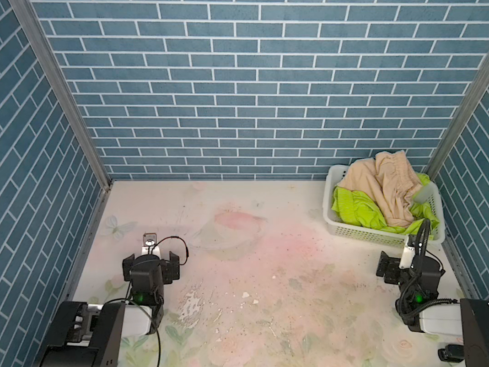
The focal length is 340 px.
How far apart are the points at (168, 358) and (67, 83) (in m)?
0.830
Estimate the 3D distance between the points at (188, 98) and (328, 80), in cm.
42.2
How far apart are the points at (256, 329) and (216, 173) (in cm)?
61.4
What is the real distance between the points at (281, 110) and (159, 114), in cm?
38.6
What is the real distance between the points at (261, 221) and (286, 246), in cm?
13.2
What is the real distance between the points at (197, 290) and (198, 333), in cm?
12.5
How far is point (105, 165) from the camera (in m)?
1.244
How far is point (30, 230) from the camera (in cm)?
85.9
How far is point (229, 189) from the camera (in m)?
1.226
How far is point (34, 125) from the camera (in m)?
0.884
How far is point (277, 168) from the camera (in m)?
1.246
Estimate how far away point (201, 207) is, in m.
1.174
